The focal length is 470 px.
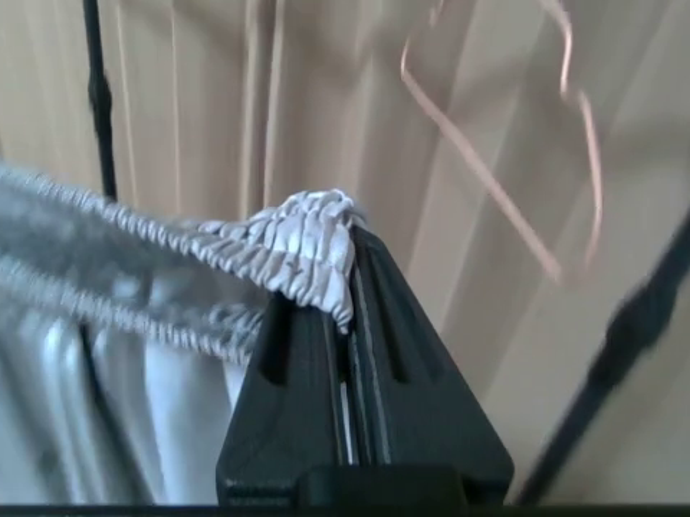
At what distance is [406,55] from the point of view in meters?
0.623

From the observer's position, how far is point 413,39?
2.005 ft

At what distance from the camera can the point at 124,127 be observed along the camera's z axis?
0.906 metres

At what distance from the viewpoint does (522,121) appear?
1.993 ft

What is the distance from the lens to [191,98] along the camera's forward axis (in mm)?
806

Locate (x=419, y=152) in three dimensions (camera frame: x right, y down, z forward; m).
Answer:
(0.103, -0.150, 0.675)

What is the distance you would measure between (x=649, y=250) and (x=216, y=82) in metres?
0.674

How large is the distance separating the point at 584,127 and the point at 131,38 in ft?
2.482

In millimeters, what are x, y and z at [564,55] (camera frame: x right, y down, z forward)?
(252, -236, 562)

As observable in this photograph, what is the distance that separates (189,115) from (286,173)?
0.220 m

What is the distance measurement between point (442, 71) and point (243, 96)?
1.097 feet

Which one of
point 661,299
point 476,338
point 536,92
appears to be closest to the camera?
point 661,299

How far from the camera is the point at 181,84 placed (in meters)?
0.803

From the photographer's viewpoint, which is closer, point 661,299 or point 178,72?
point 661,299

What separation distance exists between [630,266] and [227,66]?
0.650 m

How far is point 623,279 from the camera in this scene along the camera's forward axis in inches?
24.80

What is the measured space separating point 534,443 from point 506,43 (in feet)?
2.069

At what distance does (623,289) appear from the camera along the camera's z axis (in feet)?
2.087

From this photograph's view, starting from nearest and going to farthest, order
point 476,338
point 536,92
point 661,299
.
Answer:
point 661,299 < point 536,92 < point 476,338

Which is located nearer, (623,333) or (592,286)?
(623,333)

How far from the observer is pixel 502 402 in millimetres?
803

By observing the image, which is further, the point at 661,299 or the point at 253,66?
the point at 253,66

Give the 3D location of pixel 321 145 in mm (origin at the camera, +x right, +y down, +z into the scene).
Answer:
(-40, -180, 744)
